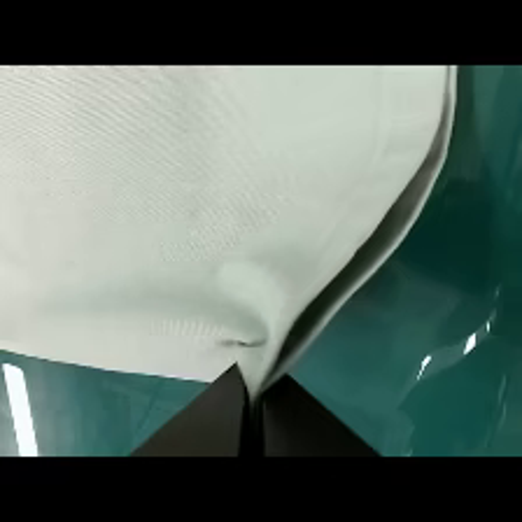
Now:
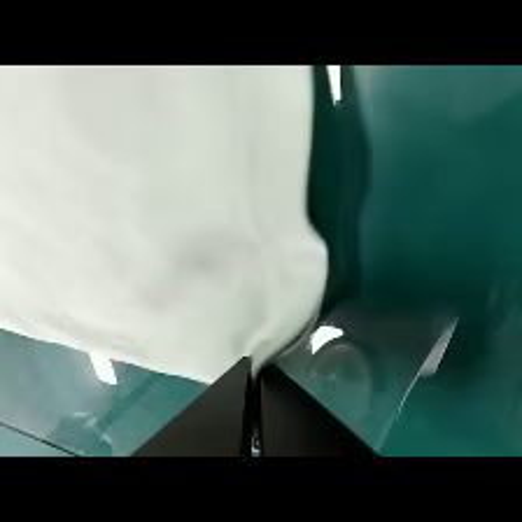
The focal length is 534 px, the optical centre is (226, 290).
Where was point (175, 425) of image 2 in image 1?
on the gripper
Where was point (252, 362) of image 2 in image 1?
on the gripper
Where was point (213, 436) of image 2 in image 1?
on the gripper
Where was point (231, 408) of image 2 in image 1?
on the gripper
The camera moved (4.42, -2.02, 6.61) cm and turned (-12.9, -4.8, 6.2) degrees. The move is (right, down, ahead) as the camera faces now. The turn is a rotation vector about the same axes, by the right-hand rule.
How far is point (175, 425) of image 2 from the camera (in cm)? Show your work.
Same point in image 1: it moves with the camera, so can't triangulate
Depth by eye: about 11.8 cm
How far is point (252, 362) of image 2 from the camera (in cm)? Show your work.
Same point in image 1: it moves with the camera, so can't triangulate
Depth by eye: about 16.1 cm
